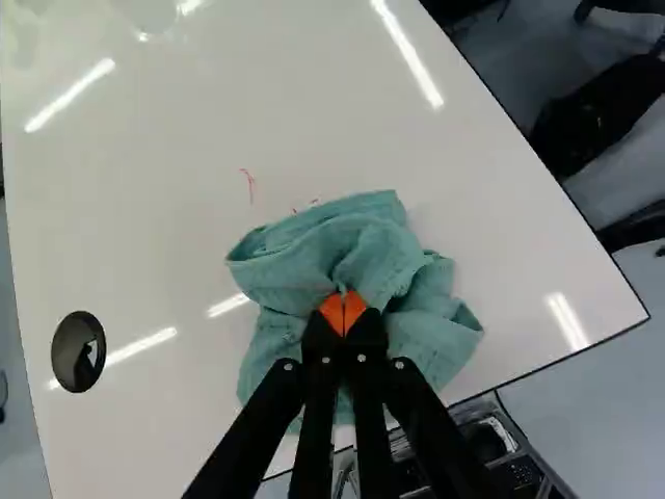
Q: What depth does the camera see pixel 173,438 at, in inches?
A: It's roughly 8.9 in from the lens.
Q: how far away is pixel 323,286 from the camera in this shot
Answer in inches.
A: It's about 6.8 in away.
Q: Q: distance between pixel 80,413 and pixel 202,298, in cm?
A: About 18.4 cm, straight-line.
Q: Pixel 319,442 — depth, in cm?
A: 9.1 cm from the camera.
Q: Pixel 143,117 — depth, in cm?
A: That's 29.1 cm.
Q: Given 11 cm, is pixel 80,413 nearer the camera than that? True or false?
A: False.
